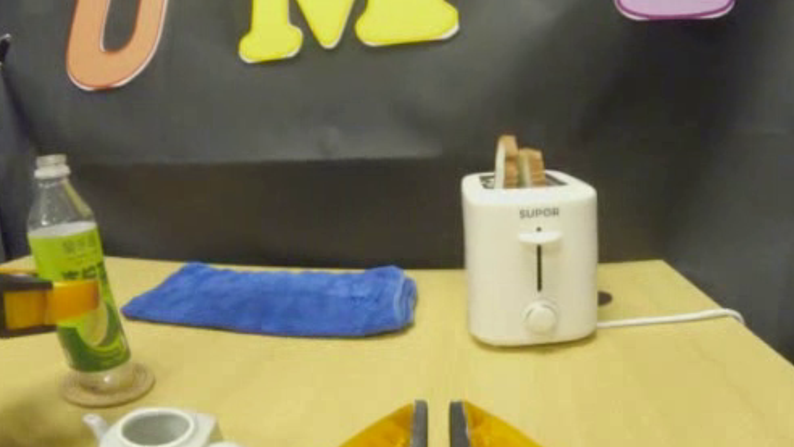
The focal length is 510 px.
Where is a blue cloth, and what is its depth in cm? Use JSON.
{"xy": [217, 299], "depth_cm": 56.0}
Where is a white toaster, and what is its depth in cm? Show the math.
Location: (531, 226)
Endpoints: (466, 261), (596, 255)
Apparent span = sqrt((596 - 466)**2 + (261 - 255)**2) = 130 px
Physical span ~ 12.0 cm
Depth = focal length * physical span / apparent span = 510 * 12.0 / 130 = 47.1 cm
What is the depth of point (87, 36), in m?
0.802
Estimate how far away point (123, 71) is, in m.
0.785
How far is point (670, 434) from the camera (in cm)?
28.2
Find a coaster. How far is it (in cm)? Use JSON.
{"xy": [79, 391], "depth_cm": 32.1}
